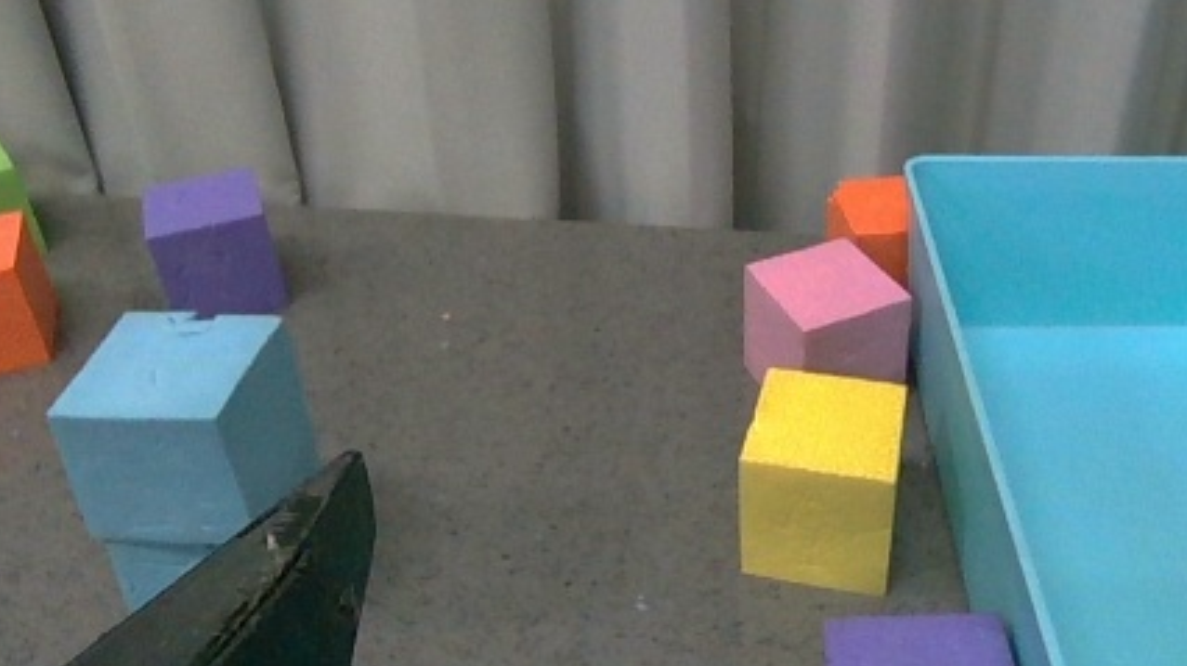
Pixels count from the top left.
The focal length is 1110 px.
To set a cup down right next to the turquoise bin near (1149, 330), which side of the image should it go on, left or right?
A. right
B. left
A
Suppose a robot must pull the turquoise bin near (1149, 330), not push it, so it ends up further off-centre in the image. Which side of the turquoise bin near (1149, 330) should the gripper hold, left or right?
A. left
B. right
B
